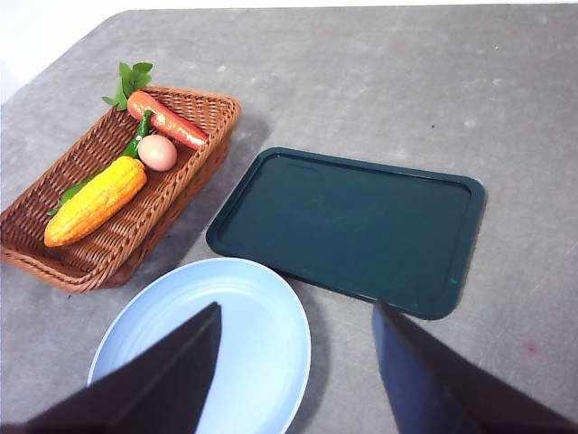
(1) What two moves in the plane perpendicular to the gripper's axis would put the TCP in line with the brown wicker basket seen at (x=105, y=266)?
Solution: The gripper should go 18 centimetres left and 11 centimetres down.
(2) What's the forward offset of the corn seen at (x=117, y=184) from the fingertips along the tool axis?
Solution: Close to 36 centimetres.
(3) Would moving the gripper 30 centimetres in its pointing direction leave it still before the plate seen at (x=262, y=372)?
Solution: No
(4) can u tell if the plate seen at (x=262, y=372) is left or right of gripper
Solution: Easy: left.
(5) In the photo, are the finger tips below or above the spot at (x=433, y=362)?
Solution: The finger tips appear above the spot at (x=433, y=362) in the photo.
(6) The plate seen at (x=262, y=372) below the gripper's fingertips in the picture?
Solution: Yes.
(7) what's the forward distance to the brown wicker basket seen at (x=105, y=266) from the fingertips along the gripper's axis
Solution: 24 centimetres ahead.
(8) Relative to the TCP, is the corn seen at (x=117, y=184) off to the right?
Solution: No
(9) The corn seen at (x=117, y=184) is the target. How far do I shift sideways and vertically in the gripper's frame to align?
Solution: Aligning the claw with the corn seen at (x=117, y=184) in the gripper frame takes 21 centimetres left and 7 centimetres down.
